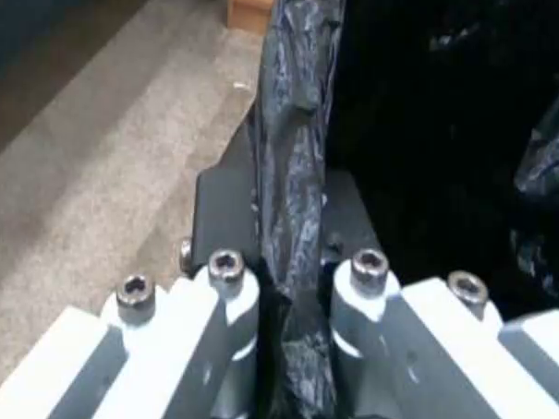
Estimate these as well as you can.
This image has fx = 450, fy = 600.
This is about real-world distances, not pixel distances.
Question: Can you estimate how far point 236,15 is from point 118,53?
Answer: 290 mm

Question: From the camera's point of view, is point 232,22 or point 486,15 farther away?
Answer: Point 232,22

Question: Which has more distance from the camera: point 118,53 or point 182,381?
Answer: Point 118,53

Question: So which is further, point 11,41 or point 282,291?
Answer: Point 11,41

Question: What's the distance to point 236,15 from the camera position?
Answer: 1058 mm

